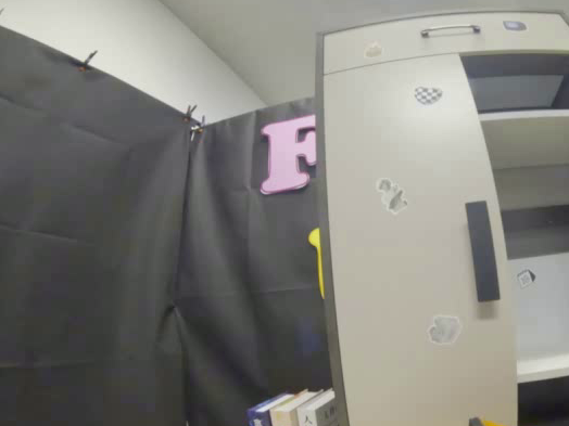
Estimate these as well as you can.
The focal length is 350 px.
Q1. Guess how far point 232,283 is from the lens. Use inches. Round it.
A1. About 49in from the camera.

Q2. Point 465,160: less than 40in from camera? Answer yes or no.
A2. Yes

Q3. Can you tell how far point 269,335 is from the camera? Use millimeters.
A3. I'd say 1149mm.

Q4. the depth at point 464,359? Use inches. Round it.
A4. The camera is 15in from point 464,359.

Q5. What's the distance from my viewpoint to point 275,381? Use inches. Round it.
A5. The camera is 43in from point 275,381.

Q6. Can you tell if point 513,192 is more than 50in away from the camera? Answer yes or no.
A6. No

